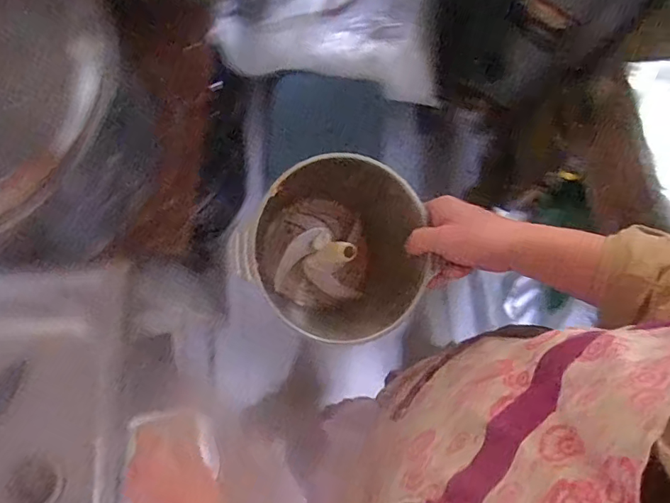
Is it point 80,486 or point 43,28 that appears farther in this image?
point 80,486

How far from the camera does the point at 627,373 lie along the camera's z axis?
0.804 ft

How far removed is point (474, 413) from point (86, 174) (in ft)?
2.384

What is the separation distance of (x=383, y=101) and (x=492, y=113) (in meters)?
0.299

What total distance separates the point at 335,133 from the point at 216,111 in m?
0.315

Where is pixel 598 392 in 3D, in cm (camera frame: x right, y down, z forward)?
(13.2, 7.1, 25.4)

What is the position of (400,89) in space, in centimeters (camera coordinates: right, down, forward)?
(16.5, -41.0, 125.6)

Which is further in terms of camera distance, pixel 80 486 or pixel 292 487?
pixel 292 487

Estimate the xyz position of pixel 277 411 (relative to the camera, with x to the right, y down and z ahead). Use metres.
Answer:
(-0.153, 0.425, 1.333)

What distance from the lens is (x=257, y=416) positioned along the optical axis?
4.289 feet

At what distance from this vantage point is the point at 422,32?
111.1cm

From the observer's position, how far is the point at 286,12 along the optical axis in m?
1.063

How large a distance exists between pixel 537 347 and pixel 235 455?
1.072m

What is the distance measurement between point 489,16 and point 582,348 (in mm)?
960

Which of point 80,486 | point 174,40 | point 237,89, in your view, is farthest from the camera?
point 237,89

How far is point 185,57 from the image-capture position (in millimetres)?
1141

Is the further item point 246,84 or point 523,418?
point 246,84

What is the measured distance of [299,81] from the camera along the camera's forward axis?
1228mm

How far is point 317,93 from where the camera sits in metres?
1.253

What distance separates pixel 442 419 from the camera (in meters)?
0.384

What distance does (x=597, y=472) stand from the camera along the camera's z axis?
22.2cm

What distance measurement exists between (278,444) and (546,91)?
1.125 meters

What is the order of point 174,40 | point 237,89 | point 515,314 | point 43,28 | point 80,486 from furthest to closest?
point 515,314 > point 237,89 > point 174,40 > point 80,486 > point 43,28
